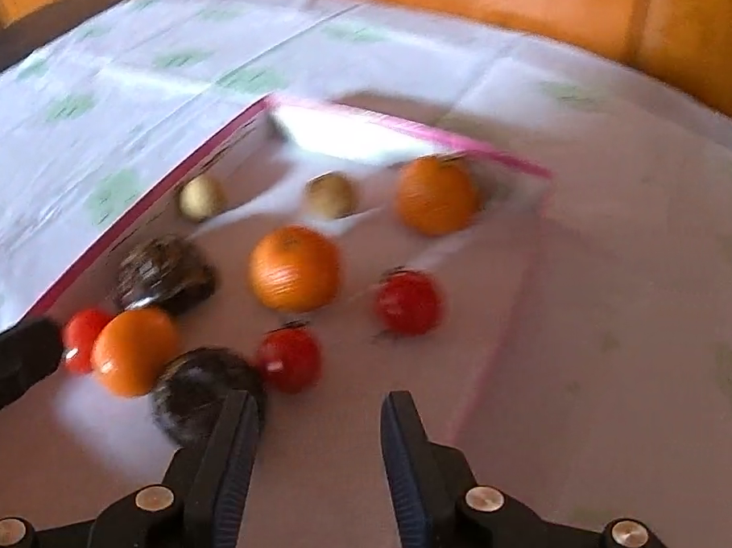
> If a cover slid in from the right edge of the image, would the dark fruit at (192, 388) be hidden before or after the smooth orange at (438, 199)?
after
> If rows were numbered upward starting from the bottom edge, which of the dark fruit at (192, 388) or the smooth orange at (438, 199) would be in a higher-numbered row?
the smooth orange
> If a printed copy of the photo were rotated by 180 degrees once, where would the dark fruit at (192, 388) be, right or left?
right
